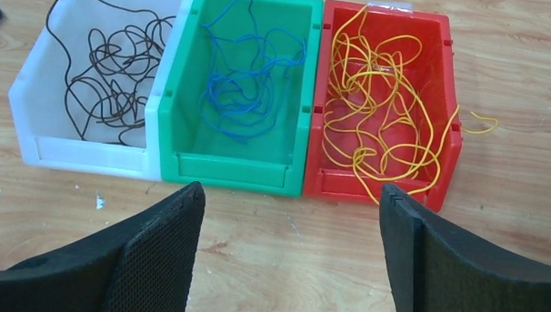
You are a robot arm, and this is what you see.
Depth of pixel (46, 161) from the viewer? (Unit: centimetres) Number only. 35.0
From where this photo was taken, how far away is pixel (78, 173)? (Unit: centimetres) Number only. 38.2
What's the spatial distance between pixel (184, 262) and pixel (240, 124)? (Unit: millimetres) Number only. 278
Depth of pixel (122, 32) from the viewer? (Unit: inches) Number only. 16.5
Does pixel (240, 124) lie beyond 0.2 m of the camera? yes
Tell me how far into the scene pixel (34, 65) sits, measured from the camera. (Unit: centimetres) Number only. 33.8
